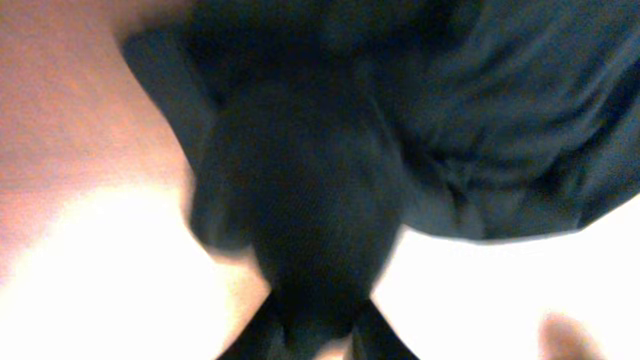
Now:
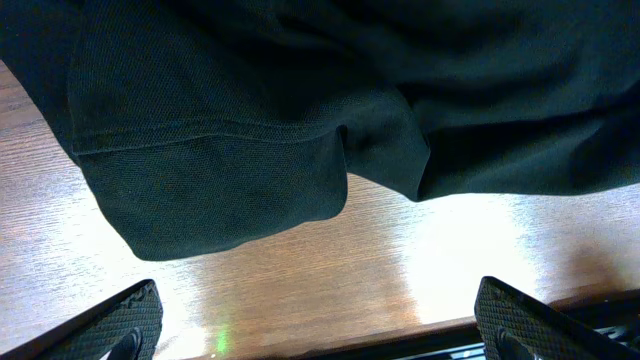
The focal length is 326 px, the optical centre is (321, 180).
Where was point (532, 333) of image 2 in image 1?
on the gripper
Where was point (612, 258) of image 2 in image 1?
[575, 330]
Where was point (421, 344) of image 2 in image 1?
out of view
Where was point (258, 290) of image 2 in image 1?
hidden
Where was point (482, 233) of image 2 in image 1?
[467, 295]
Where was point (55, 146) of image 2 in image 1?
[174, 197]
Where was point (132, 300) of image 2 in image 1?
on the gripper
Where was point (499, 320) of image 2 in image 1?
on the gripper
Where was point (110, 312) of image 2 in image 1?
on the gripper
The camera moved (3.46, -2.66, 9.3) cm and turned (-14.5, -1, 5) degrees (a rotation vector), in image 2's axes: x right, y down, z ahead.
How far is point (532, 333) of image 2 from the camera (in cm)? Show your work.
Match in image 1: it moves with the camera, so can't triangulate
Depth by eye: about 7.1 cm
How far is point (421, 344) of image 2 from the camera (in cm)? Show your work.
Match in image 1: out of view, so can't triangulate
Depth by eye: about 36.9 cm
